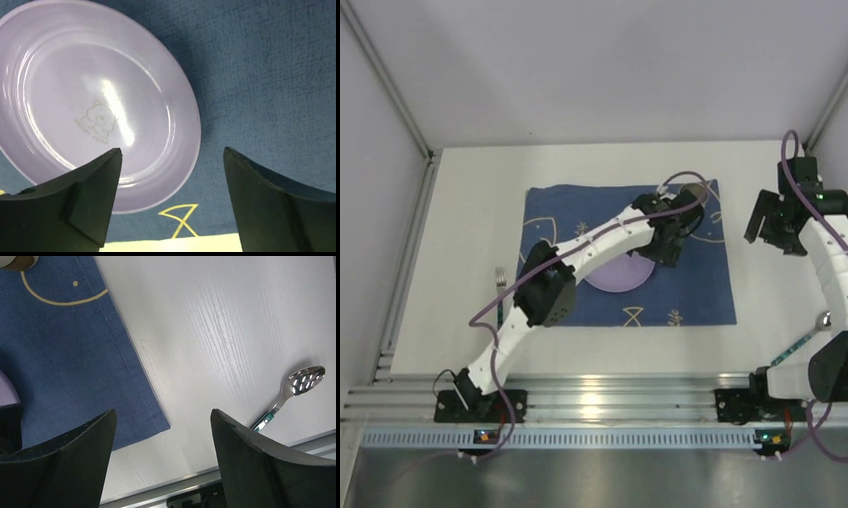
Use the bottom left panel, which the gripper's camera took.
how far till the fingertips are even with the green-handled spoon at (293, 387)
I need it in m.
0.110 m
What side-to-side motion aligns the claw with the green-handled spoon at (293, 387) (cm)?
19.1 cm to the right
